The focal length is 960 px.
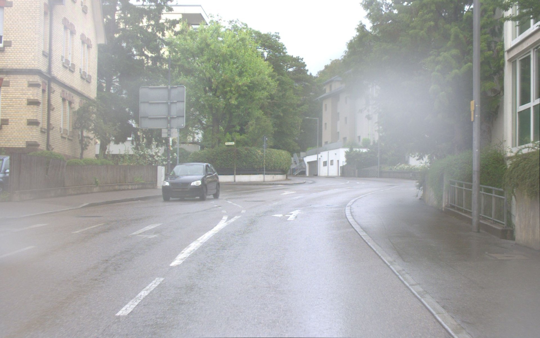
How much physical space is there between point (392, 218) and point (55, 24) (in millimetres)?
20171

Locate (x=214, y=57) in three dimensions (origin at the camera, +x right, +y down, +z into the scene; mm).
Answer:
(-3727, -7527, 67294)

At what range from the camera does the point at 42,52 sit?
123 ft

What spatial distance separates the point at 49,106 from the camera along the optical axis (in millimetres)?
38130

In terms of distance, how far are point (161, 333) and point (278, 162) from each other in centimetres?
6237

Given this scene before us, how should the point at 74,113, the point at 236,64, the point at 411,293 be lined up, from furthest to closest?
the point at 236,64
the point at 74,113
the point at 411,293

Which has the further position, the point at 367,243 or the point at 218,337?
the point at 367,243

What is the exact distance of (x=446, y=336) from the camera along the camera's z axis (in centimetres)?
846

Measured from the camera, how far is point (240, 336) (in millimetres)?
8398

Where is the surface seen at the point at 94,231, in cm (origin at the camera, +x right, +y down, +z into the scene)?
(-366, 138, 2024)

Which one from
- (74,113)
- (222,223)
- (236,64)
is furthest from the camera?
(236,64)

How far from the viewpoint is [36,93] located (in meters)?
37.4

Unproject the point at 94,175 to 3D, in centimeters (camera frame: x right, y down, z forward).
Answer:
(-684, 41, 3795)

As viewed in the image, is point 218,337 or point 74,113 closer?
point 218,337

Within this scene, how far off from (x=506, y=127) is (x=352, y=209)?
522cm

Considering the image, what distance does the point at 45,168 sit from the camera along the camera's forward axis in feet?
108

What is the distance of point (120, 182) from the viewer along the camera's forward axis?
41.1 metres

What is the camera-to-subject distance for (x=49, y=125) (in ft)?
125

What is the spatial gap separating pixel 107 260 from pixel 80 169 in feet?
72.4

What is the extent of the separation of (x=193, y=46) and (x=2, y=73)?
1237 inches

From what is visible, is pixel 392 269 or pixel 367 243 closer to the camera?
pixel 392 269

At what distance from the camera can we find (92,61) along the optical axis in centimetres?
4567

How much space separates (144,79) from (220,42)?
1481 cm
